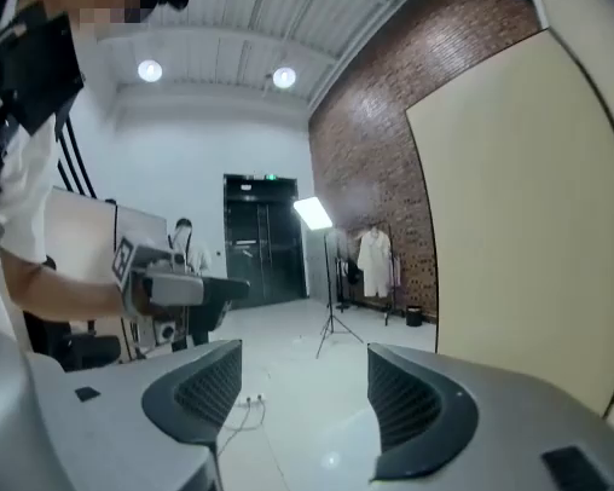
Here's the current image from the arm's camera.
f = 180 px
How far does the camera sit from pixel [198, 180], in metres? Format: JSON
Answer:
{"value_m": 3.773}
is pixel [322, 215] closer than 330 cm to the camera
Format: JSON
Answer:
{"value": true}
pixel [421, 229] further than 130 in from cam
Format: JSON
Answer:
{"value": false}
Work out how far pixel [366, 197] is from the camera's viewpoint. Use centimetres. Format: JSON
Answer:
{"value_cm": 323.3}
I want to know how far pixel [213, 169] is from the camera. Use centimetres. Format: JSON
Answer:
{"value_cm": 392.4}
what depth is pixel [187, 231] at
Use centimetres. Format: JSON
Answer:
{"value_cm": 157.1}
